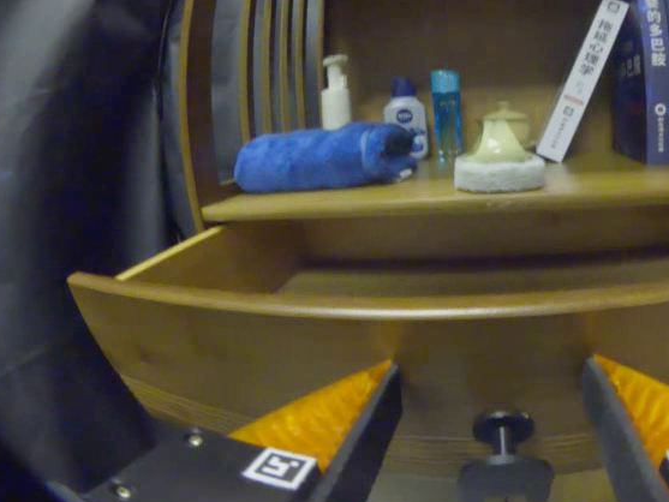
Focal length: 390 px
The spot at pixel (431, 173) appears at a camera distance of 41.0 cm.
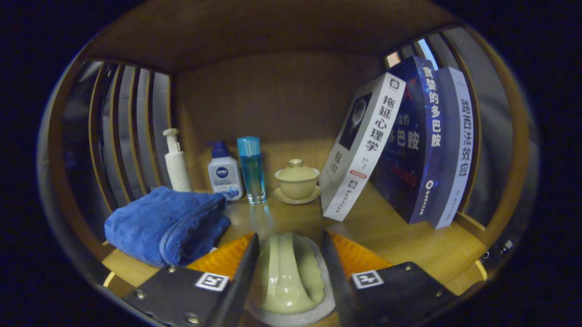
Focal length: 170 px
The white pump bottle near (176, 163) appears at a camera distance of 28.3 cm.
